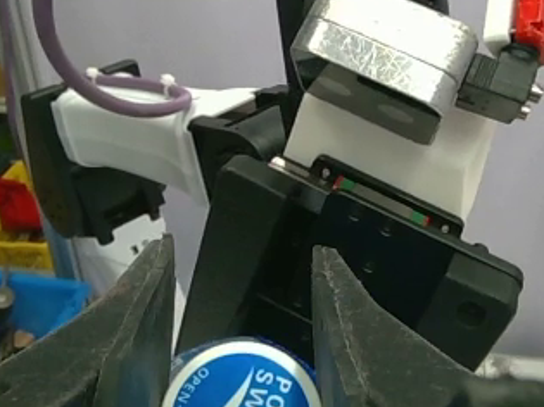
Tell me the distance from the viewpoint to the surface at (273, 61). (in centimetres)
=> 72.5 centimetres
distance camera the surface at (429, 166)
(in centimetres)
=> 19.8 centimetres
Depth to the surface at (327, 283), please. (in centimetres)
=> 11.7 centimetres
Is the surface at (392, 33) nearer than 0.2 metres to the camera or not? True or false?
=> True
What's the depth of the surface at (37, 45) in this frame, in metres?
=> 0.753 metres
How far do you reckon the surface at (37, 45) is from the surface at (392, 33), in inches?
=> 26.5 inches
